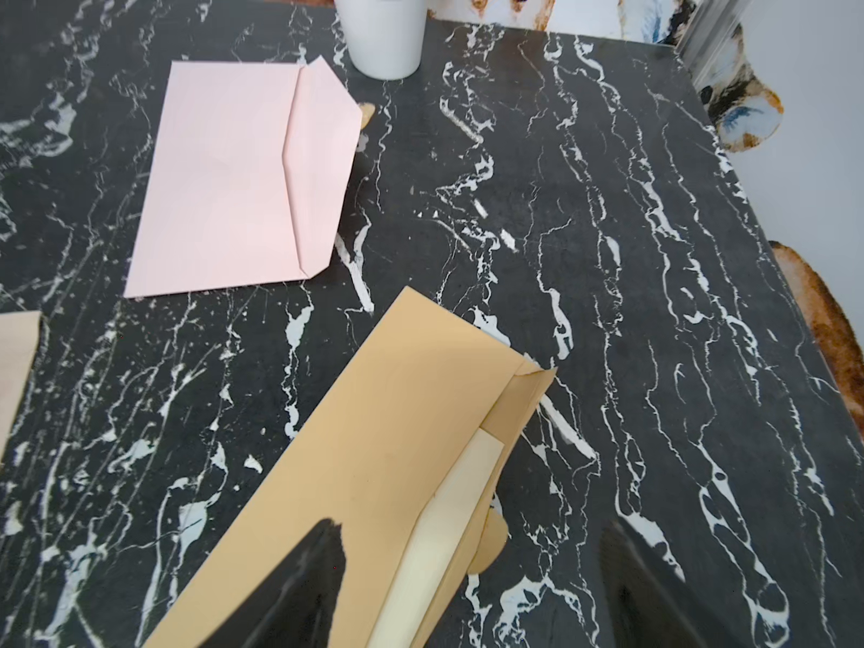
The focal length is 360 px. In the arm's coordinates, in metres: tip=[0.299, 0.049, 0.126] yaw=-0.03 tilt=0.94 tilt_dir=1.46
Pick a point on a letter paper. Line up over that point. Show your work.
Letter paper: pixel (447, 522)
Going straight down, the gripper lands at: (450, 531)
Gap right in the image ≈ -0.002 m
Gap up in the image ≈ 0.004 m
Image right, in the arm's axes = (cos(yaw), sin(yaw)) = (cos(-0.03), sin(-0.03)) = (1.000, -0.030)
Image up, in the arm's axes = (-sin(yaw), cos(yaw)) = (0.030, 1.000)
Move = gap right · image right + gap up · image up = -0.002 · (1.000, -0.030) + 0.004 · (0.030, 1.000) = (-0.002, 0.004) m
Goal = tip + move = (0.299, 0.049) + (-0.002, 0.004) = (0.297, 0.053) m
Distance to move = √((-0.002)² + 0.004²) = 0.004 m
Lined up already (within 0.02 m)? 0.004 < 0.02, so yes
